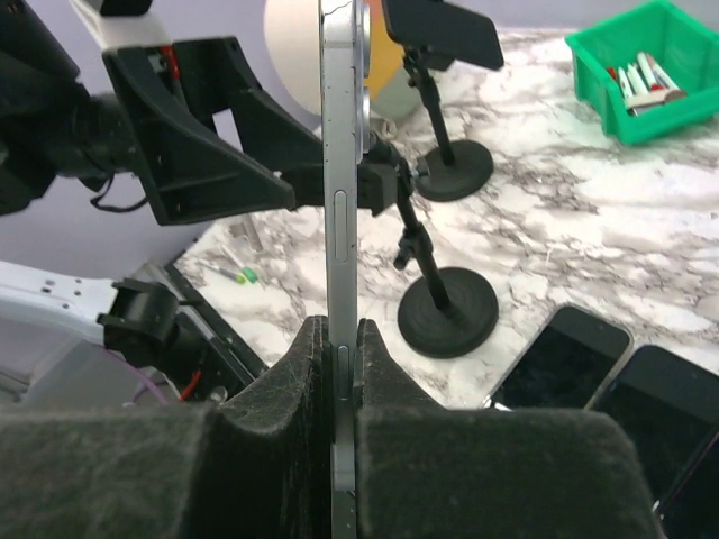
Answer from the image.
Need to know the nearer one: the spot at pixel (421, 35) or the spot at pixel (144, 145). When the spot at pixel (421, 35) and the spot at pixel (144, 145) are compared by distance to the camera, the closer is the spot at pixel (144, 145).
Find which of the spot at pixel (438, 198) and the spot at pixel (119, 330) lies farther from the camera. Of the pair the spot at pixel (438, 198) and the spot at pixel (119, 330), the one farther out is the spot at pixel (438, 198).
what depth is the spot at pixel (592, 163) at Along the camera's viewing axis, the spot at pixel (592, 163) is 0.539 m out.
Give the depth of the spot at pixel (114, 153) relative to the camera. Looking through the camera, the spot at pixel (114, 153) is about 0.297 m away.
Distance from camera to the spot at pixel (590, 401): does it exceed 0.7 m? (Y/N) N
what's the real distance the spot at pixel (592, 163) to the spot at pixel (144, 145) A straight line from the spot at pixel (592, 163) to the spot at pixel (144, 145) would be 0.505 m long.
